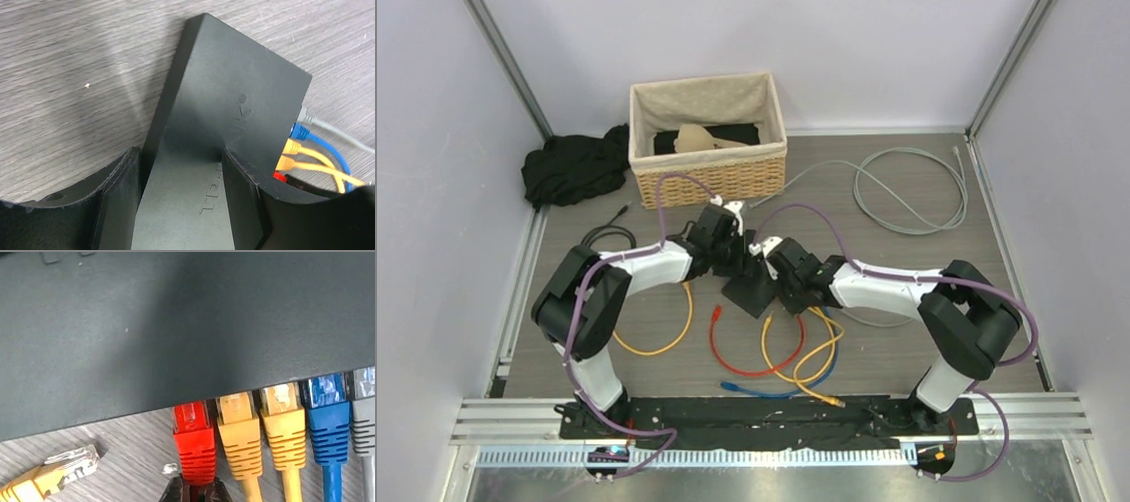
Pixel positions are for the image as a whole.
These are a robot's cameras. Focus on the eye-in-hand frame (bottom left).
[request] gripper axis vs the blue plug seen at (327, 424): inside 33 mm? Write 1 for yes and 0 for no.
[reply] 0
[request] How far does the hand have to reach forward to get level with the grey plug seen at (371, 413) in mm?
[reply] 7 mm.
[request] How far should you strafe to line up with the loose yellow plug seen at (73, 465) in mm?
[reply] 45 mm left.
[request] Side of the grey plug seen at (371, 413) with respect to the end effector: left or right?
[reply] Right.
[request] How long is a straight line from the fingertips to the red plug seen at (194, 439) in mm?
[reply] 28 mm.
